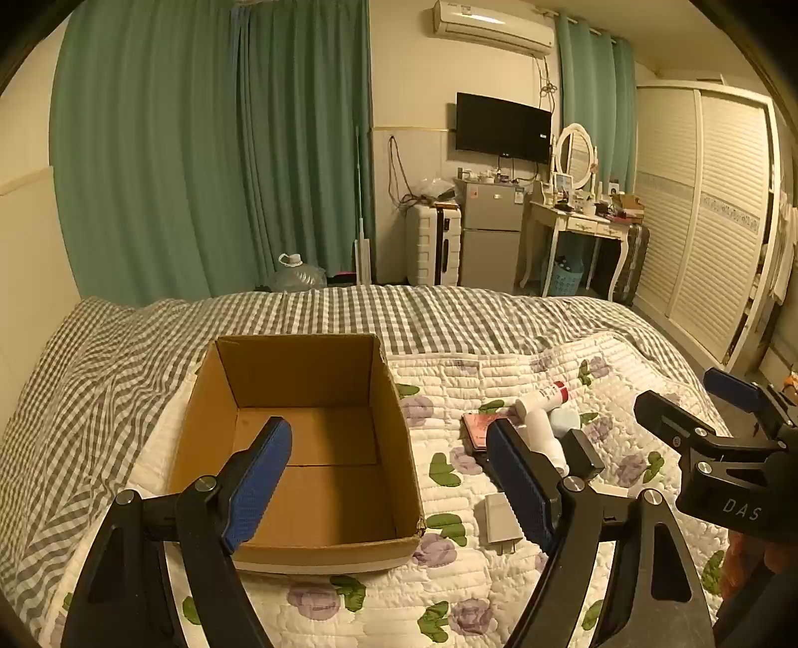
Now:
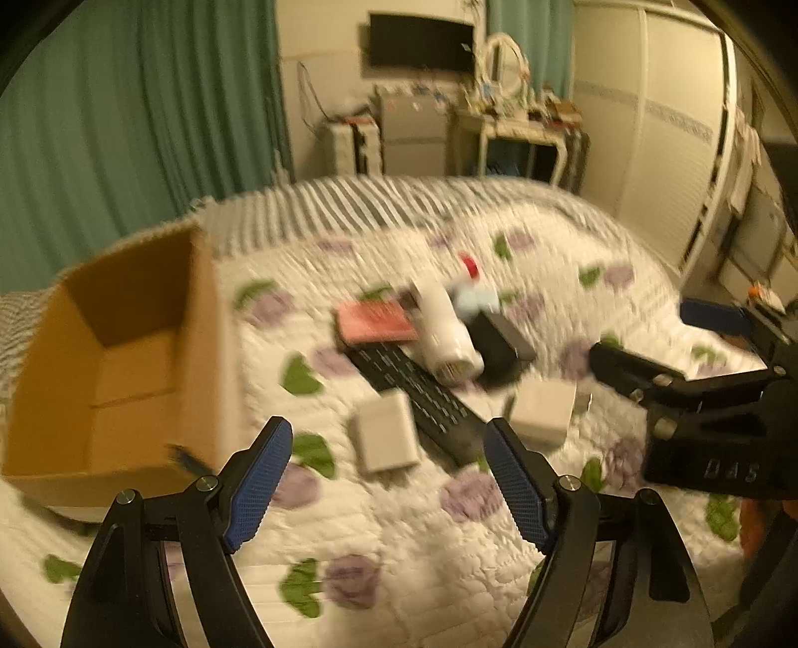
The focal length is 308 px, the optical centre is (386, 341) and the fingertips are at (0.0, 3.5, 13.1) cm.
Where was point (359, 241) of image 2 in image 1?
[482, 360]
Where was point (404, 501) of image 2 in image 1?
[511, 563]
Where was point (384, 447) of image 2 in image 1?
[502, 527]
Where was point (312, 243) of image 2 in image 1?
[449, 360]
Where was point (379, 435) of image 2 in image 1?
[499, 519]
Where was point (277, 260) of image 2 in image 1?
[418, 369]
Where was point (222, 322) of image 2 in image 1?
[404, 421]
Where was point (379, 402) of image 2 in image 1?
[498, 495]
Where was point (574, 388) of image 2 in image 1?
[626, 490]
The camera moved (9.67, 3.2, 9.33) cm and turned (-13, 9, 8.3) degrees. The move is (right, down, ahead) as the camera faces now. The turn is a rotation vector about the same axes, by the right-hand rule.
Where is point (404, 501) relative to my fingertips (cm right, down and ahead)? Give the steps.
Match in image 1: (511, 563)
Lens distortion: too large to triangulate
Depth by eye ≈ 19.2 cm
Right of the camera ≈ 1.3 cm
Down from the camera ≈ 11.0 cm
Offset = (right, down, depth) - fingertips = (1.3, 11.0, 19.2) - (0.0, 3.5, 13.1) = (1.3, 7.5, 6.1) cm
Would closing now pinch that exact spot? no
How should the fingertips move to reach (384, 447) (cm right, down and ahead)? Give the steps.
Match in image 1: (502, 527)
Lens distortion: too large to triangulate
Depth by eye ≈ 20.6 cm
Right of the camera ≈ -0.1 cm
Down from the camera ≈ 7.4 cm
Offset = (right, down, depth) - fingertips = (-0.1, 7.4, 20.6) - (0.0, 3.5, 13.1) = (-0.1, 3.9, 7.5) cm
Would closing now pinch that exact spot? no
